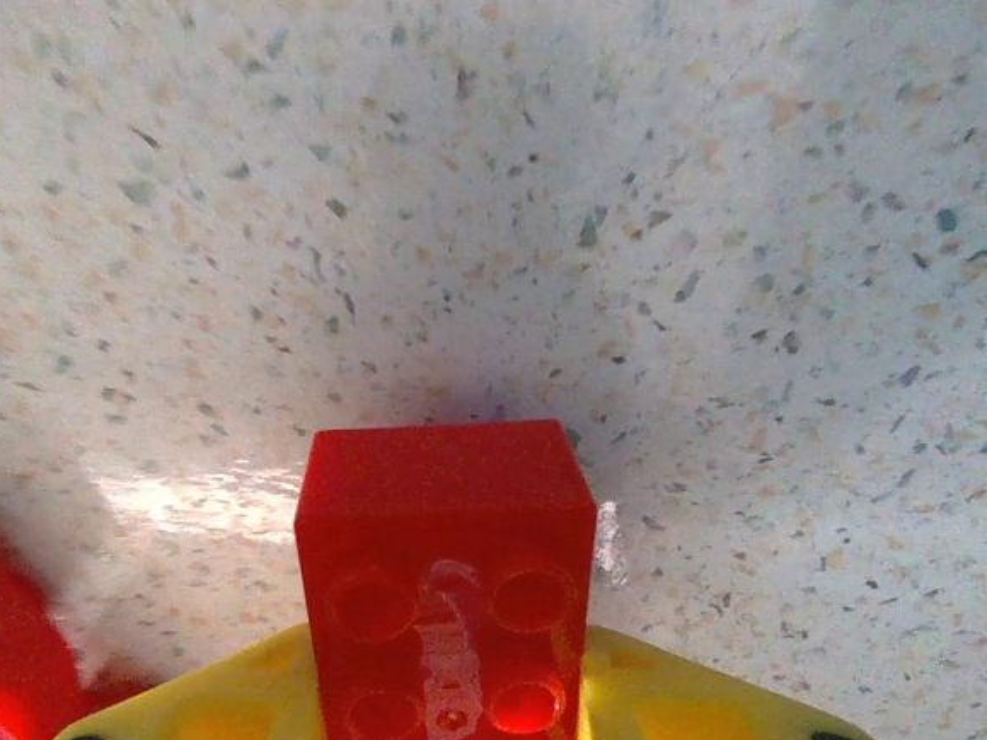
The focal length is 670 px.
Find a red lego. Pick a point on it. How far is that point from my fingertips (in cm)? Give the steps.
Where the fingertips would meet: at (453, 664), depth: about 9.3 cm
Red lego: at (447, 536), depth: about 6.9 cm
Forward = object depth - fingertip depth = 6.9 - 9.3 = -2.4 cm
Right of the fingertips: about -0.1 cm
Down from the fingertips: about -2.2 cm
Distance = sqrt(forward^2 + right^2 + down^2) = sqrt((-2.4)^2 + (-0.1)^2 + (-2.2)^2) = 3.3 cm
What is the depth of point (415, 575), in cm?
7.1
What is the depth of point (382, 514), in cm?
6.9
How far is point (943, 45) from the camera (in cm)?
8.1
